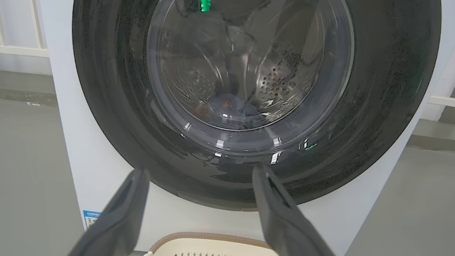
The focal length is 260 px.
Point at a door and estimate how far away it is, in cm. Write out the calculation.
Position in the image: (112, 75)
Opposite edges: (79, 76), (431, 76)
Size in pixels = 431 - 79 = 352 px
Actual size ≈ 45.1 cm
Distance from the camera = focal length × actual size / size in pixels = 260 × 45.1 / 352 = 33.3 cm
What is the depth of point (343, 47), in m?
0.340
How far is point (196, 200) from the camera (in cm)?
43.9
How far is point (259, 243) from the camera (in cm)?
48.6
